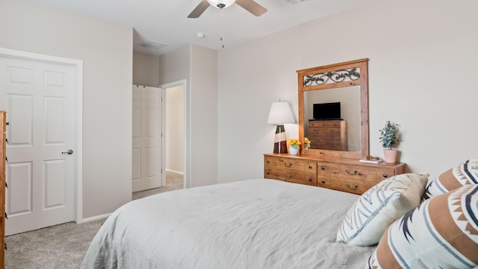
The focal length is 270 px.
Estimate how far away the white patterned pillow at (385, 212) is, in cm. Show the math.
Edge pixels: (345, 244), (421, 174)
Real size ≈ 42.6 cm
Size in pixels = sqrt((421 - 345)^2 + (244 - 174)^2) = 103 px
Distance from the camera = focal length * real size / size in pixels = 270 * 42.6 / 103 = 111.7 cm
